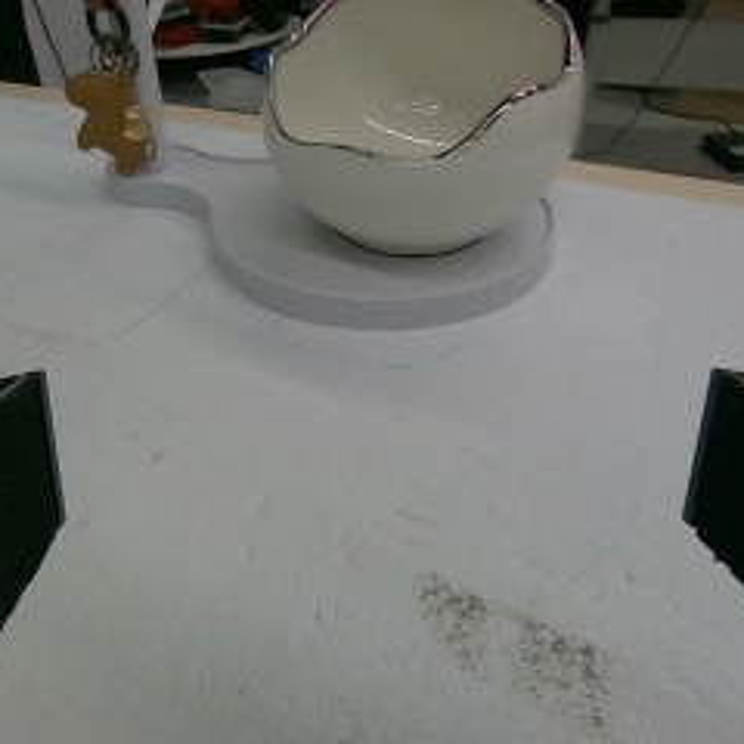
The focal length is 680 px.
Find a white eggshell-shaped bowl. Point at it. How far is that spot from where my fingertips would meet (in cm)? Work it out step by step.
Where the fingertips would meet: pixel (353, 410), depth ~ 11.2 cm
White eggshell-shaped bowl: pixel (426, 88), depth ~ 32.5 cm
Ahead = object depth - fingertip depth = 32.5 - 11.2 = 21.3 cm
Right of the fingertips ~ 5.2 cm
Down from the fingertips ~ -14.3 cm
Distance = sqrt(ahead**2 + right**2 + down**2) = sqrt(21.3**2 + 5.2**2 + (-14.3)**2) = 26.2 cm
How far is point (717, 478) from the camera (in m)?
0.087
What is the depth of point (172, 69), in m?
2.781
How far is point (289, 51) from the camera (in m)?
0.300
